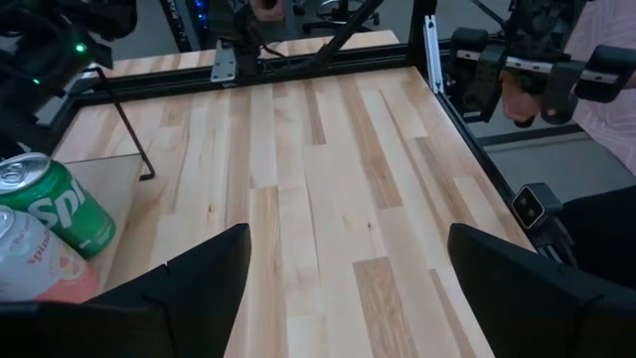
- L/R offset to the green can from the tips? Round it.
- That's 27 centimetres to the left.
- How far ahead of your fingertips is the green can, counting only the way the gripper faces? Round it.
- Around 18 centimetres forward.
